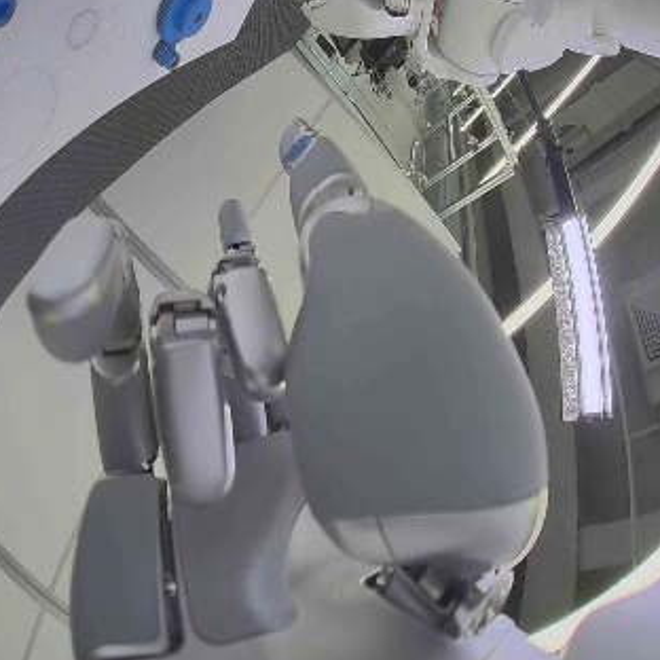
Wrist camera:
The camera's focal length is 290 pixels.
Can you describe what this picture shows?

A grey robotic hand is seen up close in an indoor space, with a white surface holding blue parts at the upper left and bright lights on the right.

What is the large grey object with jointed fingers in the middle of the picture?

It is a robotic hand.

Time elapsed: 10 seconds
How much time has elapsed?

10 seconds

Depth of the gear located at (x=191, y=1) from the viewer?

5.9 inches

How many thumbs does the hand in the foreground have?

Just one

